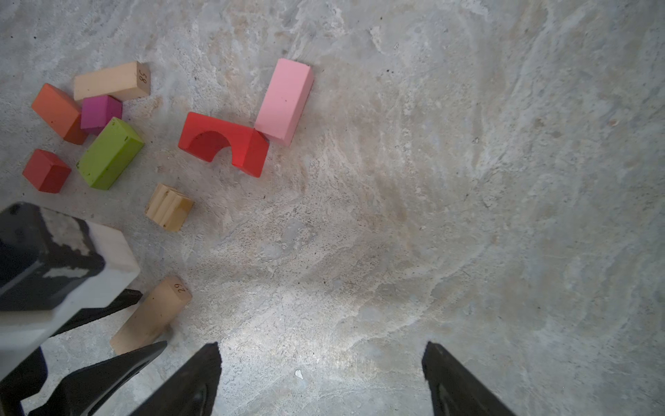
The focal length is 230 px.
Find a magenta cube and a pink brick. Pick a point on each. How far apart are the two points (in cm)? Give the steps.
Magenta cube: at (102, 107), depth ~ 22.4 cm
Pink brick: at (289, 87), depth ~ 18.9 cm
Gap in the image plane ~ 18.4 cm
Depth gap = 22.4 - 18.9 = 3.5 cm
Total distance = sqrt(gap in the image plane**2 + depth gap**2) = sqrt(18.4**2 + 3.5**2) = 18.7 cm
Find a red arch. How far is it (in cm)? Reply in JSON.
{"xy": [209, 135], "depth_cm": 18.7}
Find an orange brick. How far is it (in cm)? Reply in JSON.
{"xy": [54, 104], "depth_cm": 23.6}
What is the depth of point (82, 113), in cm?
22.9
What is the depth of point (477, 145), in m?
0.174
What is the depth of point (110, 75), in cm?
22.6
